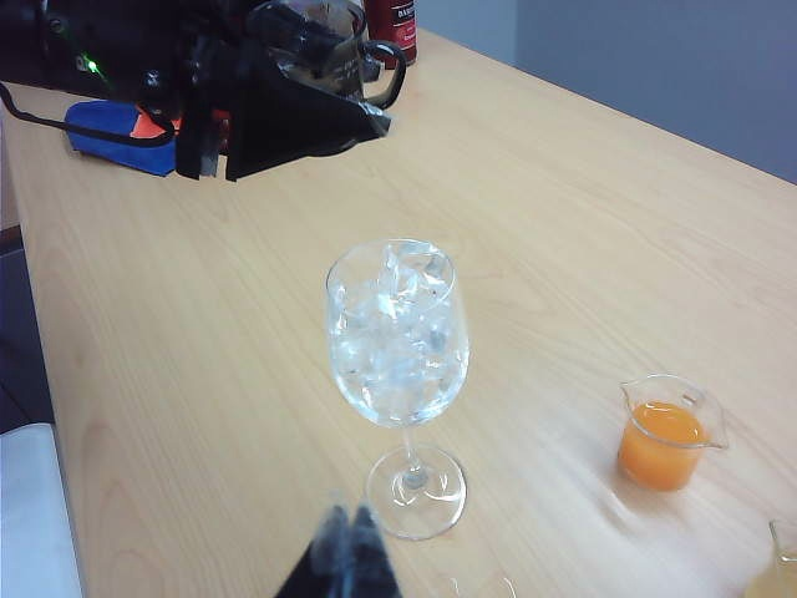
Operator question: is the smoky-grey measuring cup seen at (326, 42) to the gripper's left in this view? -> Yes
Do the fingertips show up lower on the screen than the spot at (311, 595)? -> No
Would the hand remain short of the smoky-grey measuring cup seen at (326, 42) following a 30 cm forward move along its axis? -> No
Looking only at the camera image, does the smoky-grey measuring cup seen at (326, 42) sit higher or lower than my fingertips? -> Higher
